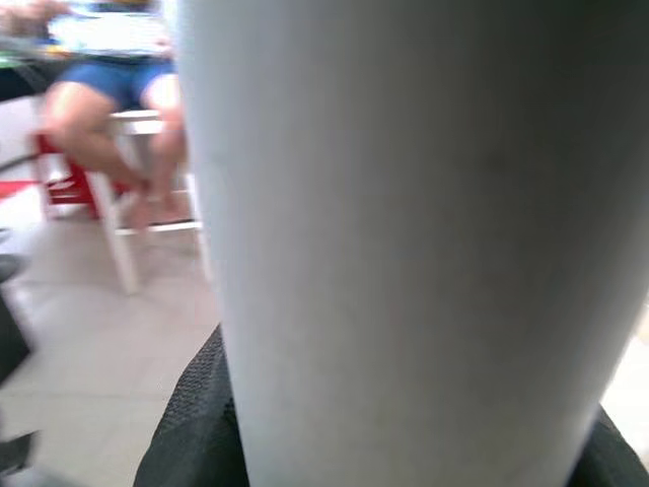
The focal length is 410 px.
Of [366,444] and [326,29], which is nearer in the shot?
[326,29]

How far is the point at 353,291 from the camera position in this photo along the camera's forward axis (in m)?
0.05

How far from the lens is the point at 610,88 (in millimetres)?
43

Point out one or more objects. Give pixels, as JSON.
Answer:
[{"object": "white stool", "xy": [120, 254]}]

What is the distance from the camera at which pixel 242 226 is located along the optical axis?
0.06 metres

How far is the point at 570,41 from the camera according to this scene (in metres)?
0.04

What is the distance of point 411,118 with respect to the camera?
44mm

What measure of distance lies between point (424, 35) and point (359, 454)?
0.06 m

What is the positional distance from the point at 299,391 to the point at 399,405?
0.01 metres

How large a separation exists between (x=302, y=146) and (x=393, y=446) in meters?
0.05

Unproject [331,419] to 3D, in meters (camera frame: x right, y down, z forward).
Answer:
(0.001, 0.027, 0.062)

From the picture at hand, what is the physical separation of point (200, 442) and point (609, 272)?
62 millimetres

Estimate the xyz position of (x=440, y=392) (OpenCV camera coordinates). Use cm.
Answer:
(1.6, 2.1, 5.7)

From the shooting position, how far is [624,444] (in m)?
0.06

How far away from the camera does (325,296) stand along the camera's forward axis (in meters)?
0.05

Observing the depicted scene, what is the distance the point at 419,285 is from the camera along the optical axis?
0.167 feet

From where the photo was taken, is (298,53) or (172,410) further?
(172,410)
